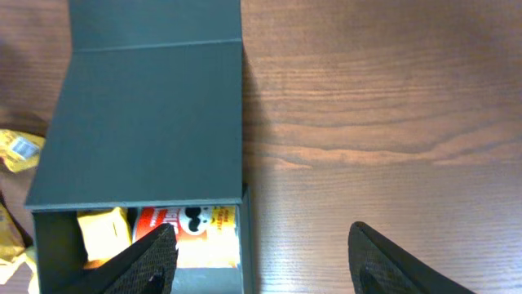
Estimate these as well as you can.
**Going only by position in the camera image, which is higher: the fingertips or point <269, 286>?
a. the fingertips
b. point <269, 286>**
a

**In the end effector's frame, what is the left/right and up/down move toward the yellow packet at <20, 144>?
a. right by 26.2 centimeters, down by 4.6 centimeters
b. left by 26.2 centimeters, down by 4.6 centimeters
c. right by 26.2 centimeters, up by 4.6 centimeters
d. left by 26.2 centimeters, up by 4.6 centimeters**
b

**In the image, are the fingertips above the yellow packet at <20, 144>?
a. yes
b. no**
b

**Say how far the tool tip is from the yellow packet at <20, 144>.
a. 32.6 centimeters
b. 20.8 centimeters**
a

